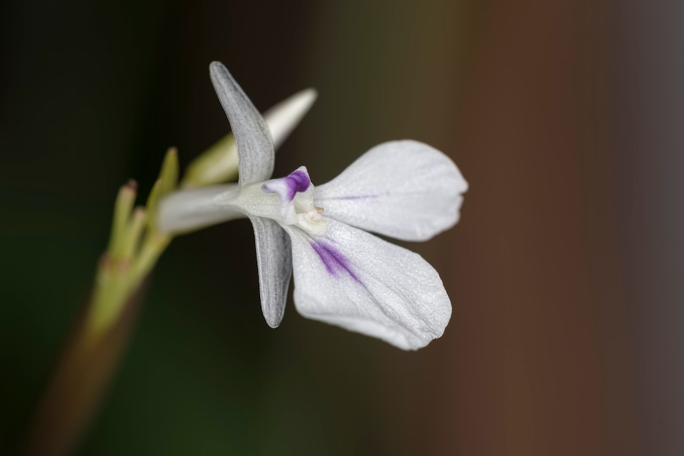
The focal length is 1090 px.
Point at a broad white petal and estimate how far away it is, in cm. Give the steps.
Pixel: (368, 286)
Endpoints: (292, 252), (447, 322)
Apparent size = sqrt((447 - 292)**2 + (322 - 252)**2) = 170 px
Actual size ~ 1.4 cm
Distance from the camera = focal length * actual size / apparent size = 1090 * 1.4 / 170 = 9.0 cm
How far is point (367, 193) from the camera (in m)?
0.10
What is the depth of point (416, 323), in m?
0.09
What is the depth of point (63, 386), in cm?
11.3
